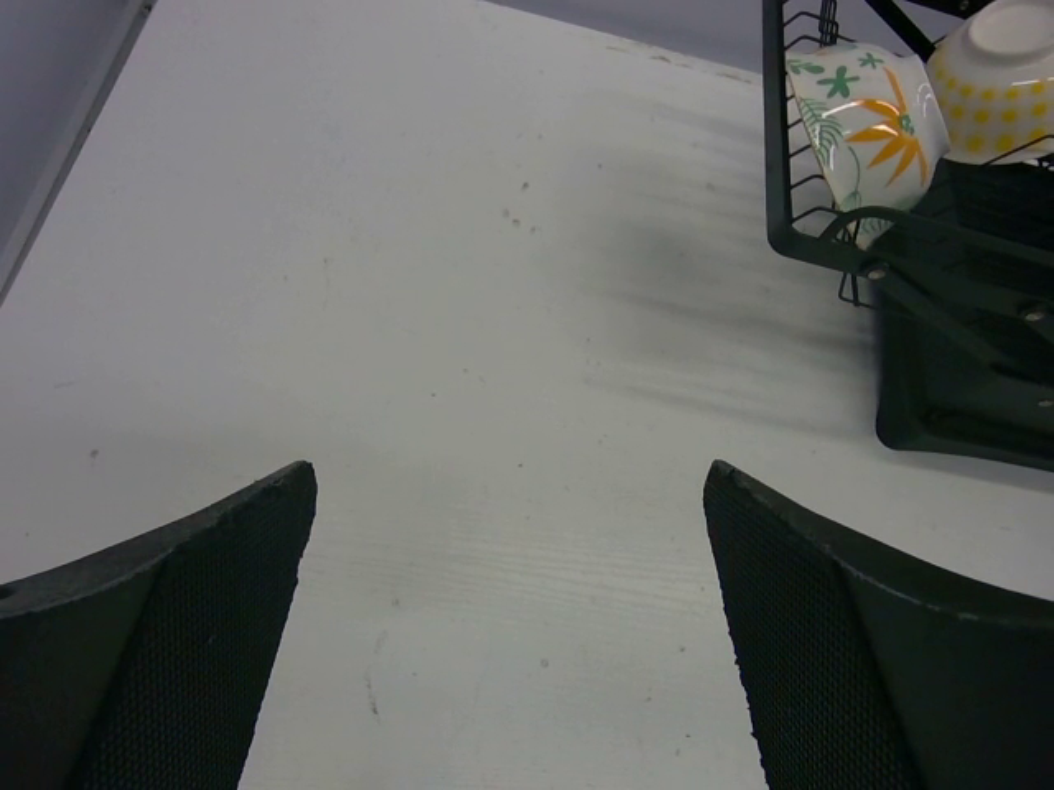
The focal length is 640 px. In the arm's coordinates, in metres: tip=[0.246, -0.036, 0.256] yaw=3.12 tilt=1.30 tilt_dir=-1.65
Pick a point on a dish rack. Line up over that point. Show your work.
Dish rack: pixel (960, 267)
Where the gripper would land: (434, 628)
Gap right in the picture ≈ 0.244 m
Gap up in the picture ≈ 0.158 m
Picture right, in the arm's axes = (cos(yaw), sin(yaw)) = (cos(3.12), sin(3.12)) = (-1.000, 0.022)
Picture up, in the arm's axes = (-sin(yaw), cos(yaw)) = (-0.022, -1.000)
Move = gap right × picture right + gap up × picture up = 0.244 × (-1.000, 0.022) + 0.158 × (-0.022, -1.000) = (-0.247, -0.153) m
Target = tip + move = (0.246, -0.036) + (-0.247, -0.153) = (-0.001, -0.189) m
Length of the move = √((-0.247)² + (-0.153)²) = 0.291 m
Lined up to begin with (within 0.02 m)? 0.291 ≥ 0.02, so no
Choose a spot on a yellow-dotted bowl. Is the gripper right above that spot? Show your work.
Yellow-dotted bowl: pixel (990, 69)
Where the gripper would land: (434, 628)
Gap right in the picture ≈ 0.304 m
Gap up in the picture ≈ 0.308 m
Picture right, in the arm's axes = (cos(yaw), sin(yaw)) = (cos(3.12), sin(3.12)) = (-1.000, 0.022)
Picture up, in the arm's axes = (-sin(yaw), cos(yaw)) = (-0.022, -1.000)
Move = gap right × picture right + gap up × picture up = 0.304 × (-1.000, 0.022) + 0.308 × (-0.022, -1.000) = (-0.311, -0.301) m
Target = tip + move = (0.246, -0.036) + (-0.311, -0.301) = (-0.065, -0.337) m
Length of the move = √((-0.311)² + (-0.301)²) = 0.433 m
Lined up (within 0.02 m)? 0.433 ≥ 0.02, so no
